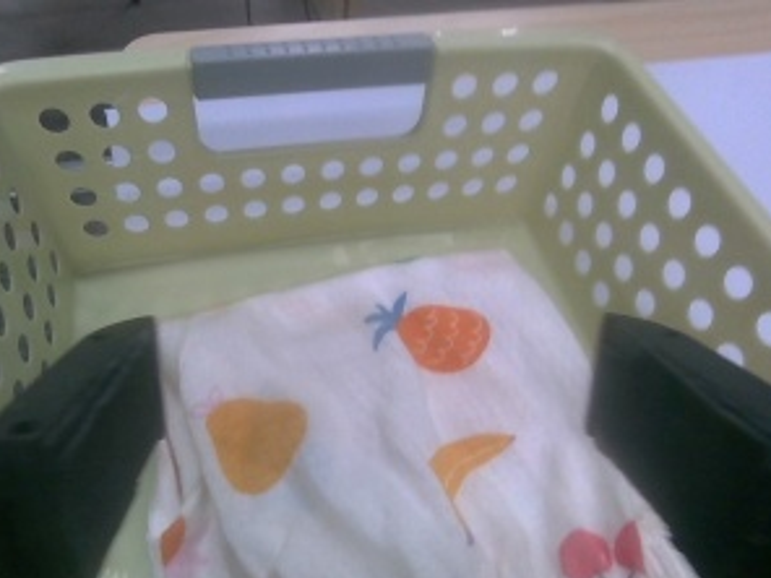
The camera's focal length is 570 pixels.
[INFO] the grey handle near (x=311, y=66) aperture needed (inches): 0.5
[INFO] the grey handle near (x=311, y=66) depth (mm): 177
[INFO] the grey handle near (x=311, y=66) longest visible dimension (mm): 76
